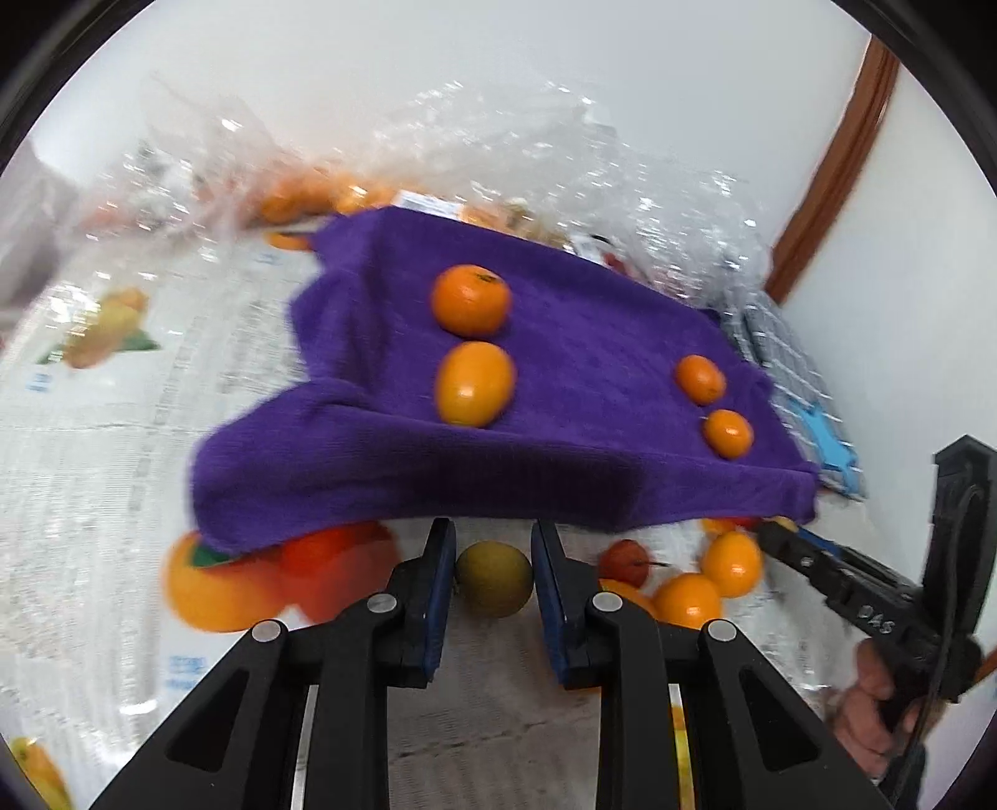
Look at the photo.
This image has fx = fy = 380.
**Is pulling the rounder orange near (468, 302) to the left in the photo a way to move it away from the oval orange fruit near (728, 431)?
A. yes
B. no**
A

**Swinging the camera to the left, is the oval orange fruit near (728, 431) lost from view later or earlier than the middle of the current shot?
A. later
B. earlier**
B

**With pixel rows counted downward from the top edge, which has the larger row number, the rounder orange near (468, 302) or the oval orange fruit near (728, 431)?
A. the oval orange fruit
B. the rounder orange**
A

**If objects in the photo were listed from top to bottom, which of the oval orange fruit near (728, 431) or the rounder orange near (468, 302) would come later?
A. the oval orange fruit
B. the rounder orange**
A

